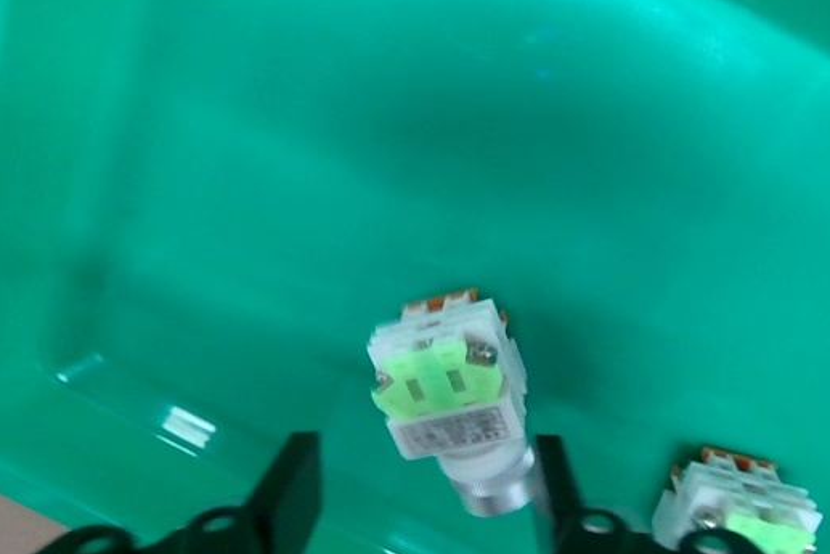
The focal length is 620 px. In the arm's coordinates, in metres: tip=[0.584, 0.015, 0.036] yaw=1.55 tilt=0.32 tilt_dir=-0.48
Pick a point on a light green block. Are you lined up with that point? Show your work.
Light green block: pixel (445, 403)
Going straight down, the gripper lands at: (433, 436)
Gap right in the image ~ 0.004 m
Gap up in the image ~ 0.011 m
Image right, in the arm's axes = (cos(yaw), sin(yaw)) = (cos(1.55), sin(1.55)) = (0.021, 1.000)
Image up, in the arm's axes = (-sin(yaw), cos(yaw)) = (-1.000, 0.021)
Move = gap right * image right + gap up * image up = 0.004 * (0.021, 1.000) + 0.011 * (-1.000, 0.021) = (-0.011, 0.004) m
Goal = tip + move = (0.584, 0.015) + (-0.011, 0.004) = (0.573, 0.019) m
Length of the move = sqrt((-0.011)**2 + 0.004**2) = 0.012 m
Lined up (within 0.02 m)? 0.012 < 0.02, so yes
